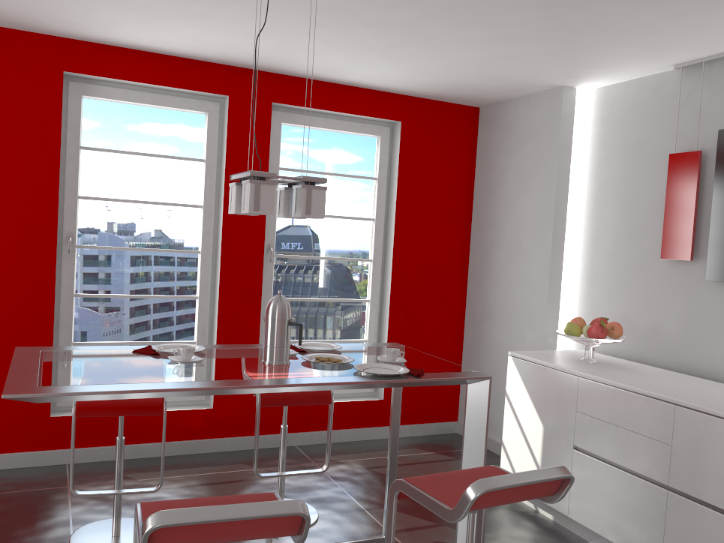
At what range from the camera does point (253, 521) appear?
162cm

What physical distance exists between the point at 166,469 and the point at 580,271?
2.98 meters

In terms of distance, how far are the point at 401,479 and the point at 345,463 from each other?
241 centimetres

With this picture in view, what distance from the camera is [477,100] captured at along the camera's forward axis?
5015mm

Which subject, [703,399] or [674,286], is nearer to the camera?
[703,399]

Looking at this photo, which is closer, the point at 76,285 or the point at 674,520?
the point at 674,520

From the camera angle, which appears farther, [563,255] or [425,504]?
[563,255]

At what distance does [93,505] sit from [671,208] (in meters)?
3.58

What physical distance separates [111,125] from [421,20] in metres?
2.14

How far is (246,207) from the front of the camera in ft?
7.98

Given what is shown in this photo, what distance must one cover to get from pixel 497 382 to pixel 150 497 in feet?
8.32

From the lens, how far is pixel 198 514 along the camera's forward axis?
60.6 inches

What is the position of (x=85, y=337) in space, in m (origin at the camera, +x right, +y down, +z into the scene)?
(-1.77, 0.43, 4.26)

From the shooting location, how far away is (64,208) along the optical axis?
414 cm

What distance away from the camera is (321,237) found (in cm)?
489

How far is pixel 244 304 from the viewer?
4557 millimetres

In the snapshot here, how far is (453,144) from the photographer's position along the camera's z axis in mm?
5171

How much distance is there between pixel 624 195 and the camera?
4.16 meters

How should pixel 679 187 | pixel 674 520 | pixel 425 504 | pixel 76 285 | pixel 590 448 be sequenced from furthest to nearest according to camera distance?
pixel 76 285 → pixel 679 187 → pixel 590 448 → pixel 674 520 → pixel 425 504

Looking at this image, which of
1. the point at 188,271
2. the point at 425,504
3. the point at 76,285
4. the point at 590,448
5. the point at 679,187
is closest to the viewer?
the point at 425,504

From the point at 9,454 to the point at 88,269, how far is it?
1.20 meters

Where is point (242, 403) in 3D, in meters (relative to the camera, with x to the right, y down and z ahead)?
(-0.82, 0.91, 4.60)

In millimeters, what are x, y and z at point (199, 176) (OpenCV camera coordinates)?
(-1098, -640, 4487)
